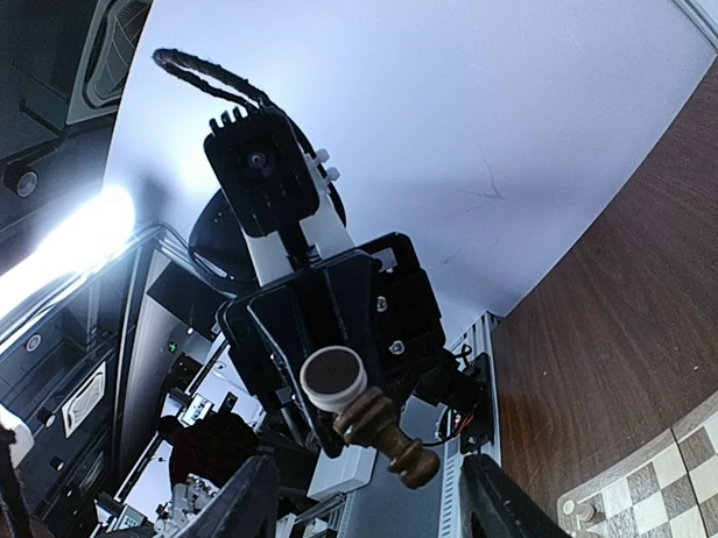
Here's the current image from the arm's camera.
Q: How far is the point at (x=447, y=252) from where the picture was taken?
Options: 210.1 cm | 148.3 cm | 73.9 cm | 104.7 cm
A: 73.9 cm
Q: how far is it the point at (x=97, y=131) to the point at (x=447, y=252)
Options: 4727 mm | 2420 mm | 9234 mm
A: 2420 mm
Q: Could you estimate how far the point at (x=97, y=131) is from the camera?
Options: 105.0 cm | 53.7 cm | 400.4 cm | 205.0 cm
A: 205.0 cm
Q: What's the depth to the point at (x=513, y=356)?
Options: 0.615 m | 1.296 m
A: 0.615 m
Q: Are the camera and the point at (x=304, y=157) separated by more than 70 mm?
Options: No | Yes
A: Yes
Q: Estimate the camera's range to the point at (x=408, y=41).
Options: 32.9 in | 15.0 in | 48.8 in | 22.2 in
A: 22.2 in
